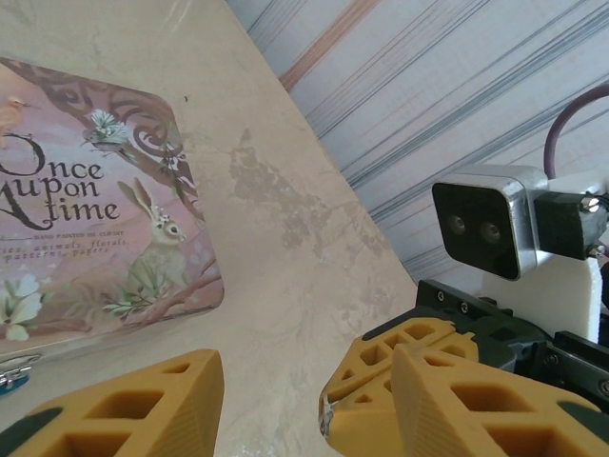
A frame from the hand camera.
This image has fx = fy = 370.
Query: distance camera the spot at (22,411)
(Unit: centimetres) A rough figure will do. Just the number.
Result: 23
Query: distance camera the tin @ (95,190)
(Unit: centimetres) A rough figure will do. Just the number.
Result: 23
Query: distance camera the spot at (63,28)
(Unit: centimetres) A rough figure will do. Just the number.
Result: 37
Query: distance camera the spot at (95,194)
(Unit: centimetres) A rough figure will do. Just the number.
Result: 23
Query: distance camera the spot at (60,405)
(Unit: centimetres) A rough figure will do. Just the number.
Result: 7
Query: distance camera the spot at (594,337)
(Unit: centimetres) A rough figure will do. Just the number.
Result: 14
